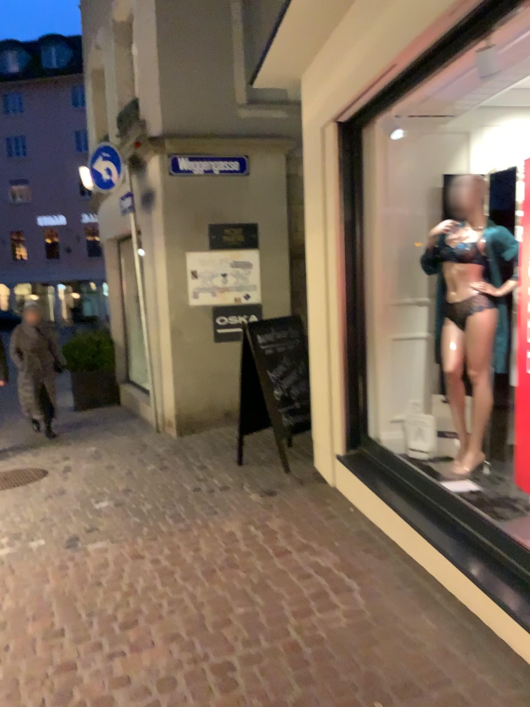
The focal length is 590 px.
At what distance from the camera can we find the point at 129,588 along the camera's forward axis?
295 centimetres

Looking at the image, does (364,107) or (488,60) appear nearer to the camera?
(488,60)

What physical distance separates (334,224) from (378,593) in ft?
7.78

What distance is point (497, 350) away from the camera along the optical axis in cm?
351

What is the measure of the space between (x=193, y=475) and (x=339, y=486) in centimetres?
147

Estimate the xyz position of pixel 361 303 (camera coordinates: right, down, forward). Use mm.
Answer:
(671, -287, 4047)

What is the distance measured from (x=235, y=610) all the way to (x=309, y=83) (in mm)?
3418

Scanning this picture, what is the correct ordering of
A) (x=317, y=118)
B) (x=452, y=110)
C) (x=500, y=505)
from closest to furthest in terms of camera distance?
(x=500, y=505) → (x=452, y=110) → (x=317, y=118)

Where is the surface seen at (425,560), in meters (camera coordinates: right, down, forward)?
(0.79, 1.05, 2.88)

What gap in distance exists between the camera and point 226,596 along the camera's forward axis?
109 inches

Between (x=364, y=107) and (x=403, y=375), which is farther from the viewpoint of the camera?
(x=403, y=375)

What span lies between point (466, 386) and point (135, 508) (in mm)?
2406

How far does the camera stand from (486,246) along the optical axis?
3.40 meters

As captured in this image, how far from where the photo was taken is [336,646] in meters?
2.28

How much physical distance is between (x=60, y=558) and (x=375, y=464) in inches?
78.0

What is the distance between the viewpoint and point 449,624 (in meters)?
2.36

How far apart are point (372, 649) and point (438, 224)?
2.41m

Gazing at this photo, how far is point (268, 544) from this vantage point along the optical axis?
3383 mm

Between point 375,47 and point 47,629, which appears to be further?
point 375,47

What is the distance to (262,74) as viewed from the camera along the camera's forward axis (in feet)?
13.9

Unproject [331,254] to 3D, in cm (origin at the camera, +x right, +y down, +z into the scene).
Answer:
(46, -63, 405)

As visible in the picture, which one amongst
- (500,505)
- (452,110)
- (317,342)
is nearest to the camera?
(500,505)

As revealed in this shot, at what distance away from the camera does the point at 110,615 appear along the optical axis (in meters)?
2.69
